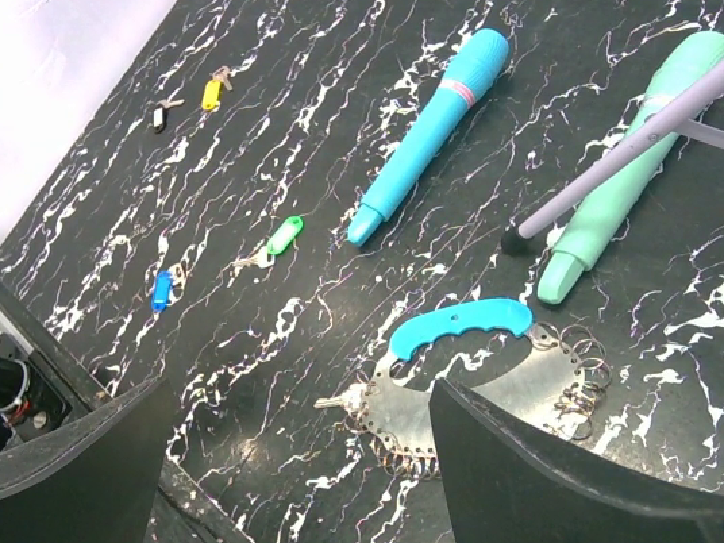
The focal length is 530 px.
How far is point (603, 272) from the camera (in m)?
0.406
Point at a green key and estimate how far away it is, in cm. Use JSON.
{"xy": [282, 237], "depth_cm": 55.7}
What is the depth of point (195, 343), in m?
0.566
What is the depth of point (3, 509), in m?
0.067
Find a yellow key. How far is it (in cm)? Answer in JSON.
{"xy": [214, 88], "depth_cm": 70.9}
